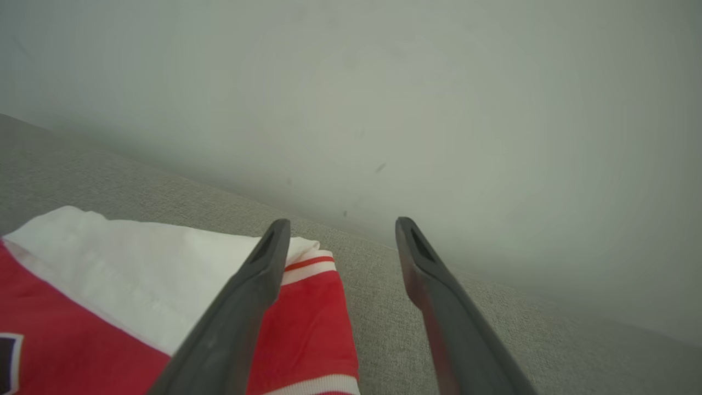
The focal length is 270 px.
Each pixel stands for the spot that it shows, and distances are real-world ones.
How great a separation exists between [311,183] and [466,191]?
0.634 feet

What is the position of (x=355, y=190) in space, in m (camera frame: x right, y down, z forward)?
(0.008, -0.007, 0.346)

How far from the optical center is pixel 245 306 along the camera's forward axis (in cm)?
7.2

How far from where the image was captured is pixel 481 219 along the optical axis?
334mm

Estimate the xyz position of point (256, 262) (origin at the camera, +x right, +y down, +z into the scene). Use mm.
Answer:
(-29, 21, 84)

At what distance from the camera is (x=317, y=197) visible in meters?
0.360

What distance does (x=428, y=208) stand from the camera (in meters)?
0.338

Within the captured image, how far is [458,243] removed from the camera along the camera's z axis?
0.357m

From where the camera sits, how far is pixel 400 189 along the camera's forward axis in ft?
1.100

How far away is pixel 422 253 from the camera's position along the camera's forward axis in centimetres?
8.8

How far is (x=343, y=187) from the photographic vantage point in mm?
347

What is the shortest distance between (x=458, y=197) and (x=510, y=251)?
0.111 m

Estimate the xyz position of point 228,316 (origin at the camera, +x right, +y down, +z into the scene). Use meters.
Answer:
(-0.031, 0.031, 0.068)

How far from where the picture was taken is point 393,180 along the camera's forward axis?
1.093 ft
